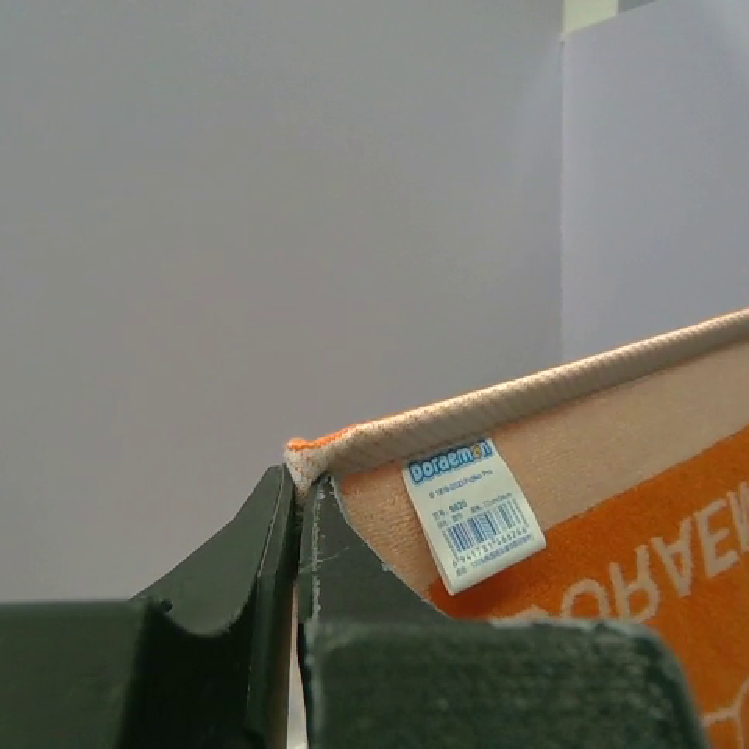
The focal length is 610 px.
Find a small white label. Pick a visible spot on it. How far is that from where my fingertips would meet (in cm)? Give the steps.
Where the fingertips would meet: at (299, 480), depth ~ 14.8 cm
Small white label: at (481, 526), depth ~ 15.3 cm
Ahead = object depth - fingertip depth = 15.3 - 14.8 = 0.5 cm
Right of the fingertips ~ 4.5 cm
Down from the fingertips ~ 1.3 cm
Distance = sqrt(ahead**2 + right**2 + down**2) = sqrt(0.5**2 + 4.5**2 + 1.3**2) = 4.7 cm
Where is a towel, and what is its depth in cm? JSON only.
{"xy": [663, 453], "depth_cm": 21.1}
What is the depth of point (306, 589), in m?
0.079
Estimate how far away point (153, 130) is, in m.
0.589
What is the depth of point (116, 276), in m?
0.601
